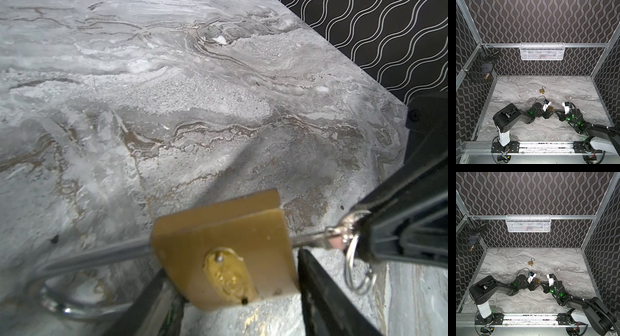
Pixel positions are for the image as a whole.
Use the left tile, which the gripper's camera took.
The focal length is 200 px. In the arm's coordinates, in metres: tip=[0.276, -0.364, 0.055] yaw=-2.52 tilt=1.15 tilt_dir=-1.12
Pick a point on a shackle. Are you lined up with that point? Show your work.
Shackle: pixel (68, 304)
Where the gripper would land if it went straight down: (242, 262)
Gap right in the picture ≈ -0.075 m
Gap up in the picture ≈ -0.014 m
Picture right, in the arm's axes = (cos(yaw), sin(yaw)) = (cos(-2.52), sin(-2.52)) = (-0.813, -0.582)
Picture up, in the arm's axes = (-sin(yaw), cos(yaw)) = (0.582, -0.813)
Move = gap right × picture right + gap up × picture up = -0.075 × (-0.813, -0.582) + (-0.014) × (0.582, -0.813) = (0.053, 0.055) m
New position = tip + move = (0.276, -0.364) + (0.053, 0.055) = (0.329, -0.309) m
Length of the move = √(0.053² + 0.055²) = 0.076 m
Lined up (within 0.02 m)? 0.076 ≥ 0.02, so no
